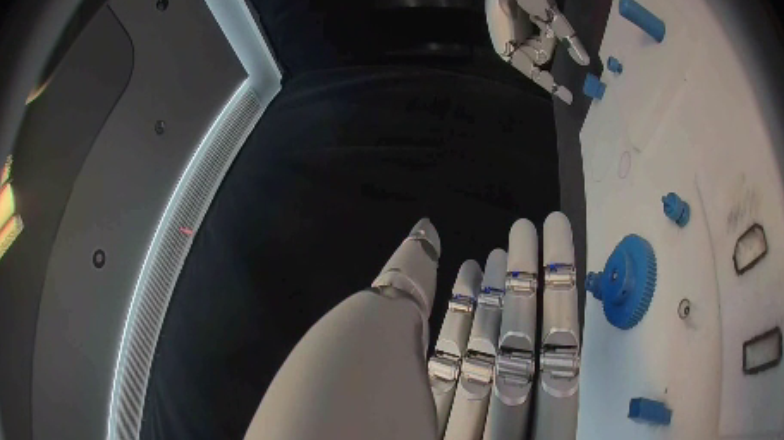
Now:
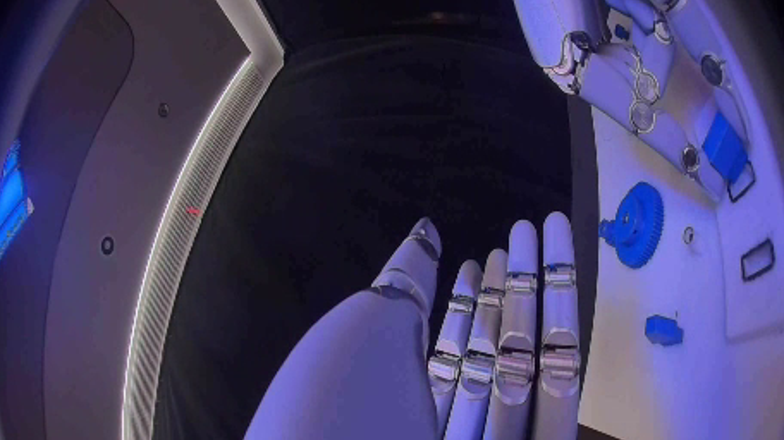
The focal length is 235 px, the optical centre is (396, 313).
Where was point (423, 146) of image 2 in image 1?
[414, 178]
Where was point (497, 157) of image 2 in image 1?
[488, 190]
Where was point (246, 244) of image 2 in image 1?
[236, 269]
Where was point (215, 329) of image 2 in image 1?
[203, 351]
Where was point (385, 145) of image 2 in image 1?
[376, 176]
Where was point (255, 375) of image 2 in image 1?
[240, 402]
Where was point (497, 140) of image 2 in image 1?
[488, 172]
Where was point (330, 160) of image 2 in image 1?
[322, 189]
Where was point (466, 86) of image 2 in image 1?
[459, 118]
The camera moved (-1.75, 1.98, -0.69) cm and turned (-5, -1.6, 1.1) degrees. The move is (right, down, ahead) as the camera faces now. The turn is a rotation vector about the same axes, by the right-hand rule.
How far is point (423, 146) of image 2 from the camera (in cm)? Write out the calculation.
Match in image 1: (414, 178)
Lens distortion: too large to triangulate
Depth ≈ 63.6 cm
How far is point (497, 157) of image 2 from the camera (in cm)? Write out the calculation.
Match in image 1: (488, 190)
Lens distortion: too large to triangulate
Depth ≈ 56.4 cm
